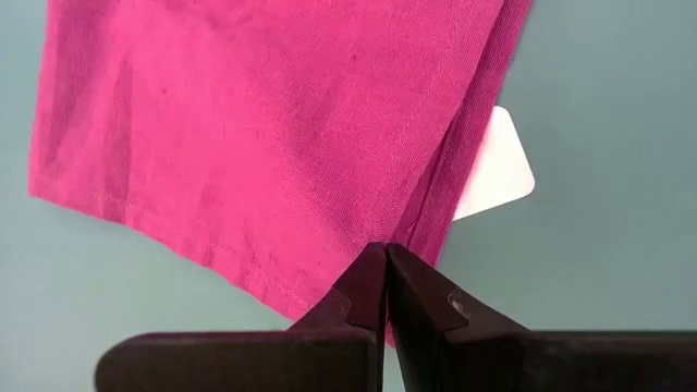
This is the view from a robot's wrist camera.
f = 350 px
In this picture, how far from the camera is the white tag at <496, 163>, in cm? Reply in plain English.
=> Looking through the camera, the white tag at <496, 163> is about 13.4 cm away.
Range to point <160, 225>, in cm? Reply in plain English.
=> In camera coordinates, point <160, 225> has a depth of 17.3 cm.
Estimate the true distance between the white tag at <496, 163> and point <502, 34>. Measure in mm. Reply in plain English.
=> The estimated distance from point <502, 34> to the white tag at <496, 163> is 48 mm.
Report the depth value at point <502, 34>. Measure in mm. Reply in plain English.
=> Measured from the camera, point <502, 34> is 129 mm away.
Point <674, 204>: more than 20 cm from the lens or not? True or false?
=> False
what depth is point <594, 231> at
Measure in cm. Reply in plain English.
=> Seen from the camera, point <594, 231> lies at a depth of 12.6 cm.
